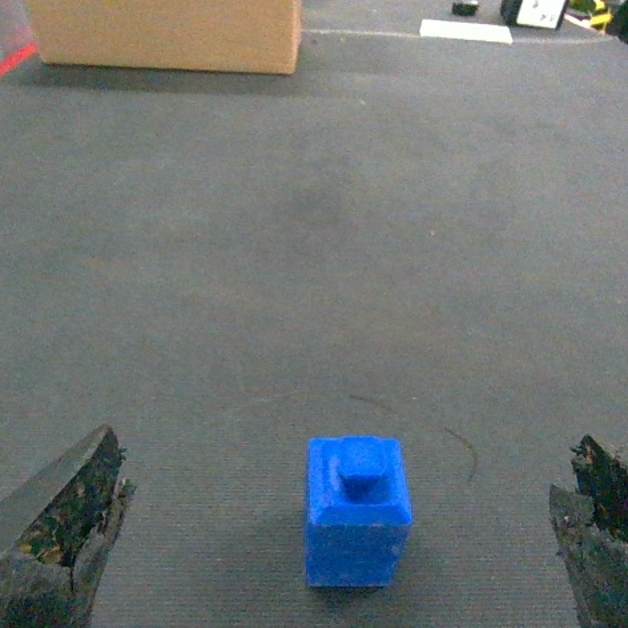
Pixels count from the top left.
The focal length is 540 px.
Prompt: gripper aperture needed for the tall blue container @ (357, 492) in centimetres? Round it.
Response: 5 centimeters

Prompt: I'm wondering how far the tall blue container @ (357, 492) is from the cardboard box @ (250, 36). In centimetres, please. Round it.
Response: 89 centimeters

